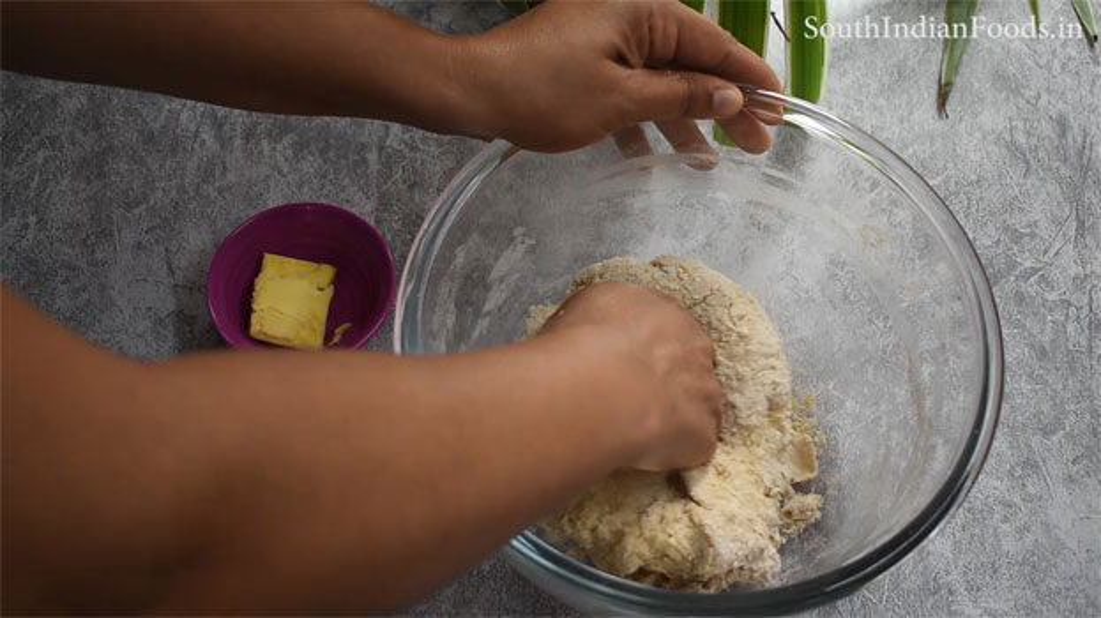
* **estimated width of the crumbly dough at column 714, row 493:** 12.5cm
* **object width the butter cube at column 292, row 302:** 3.5cm
* **width of the purple bowl at column 313, row 246:** 8.9cm
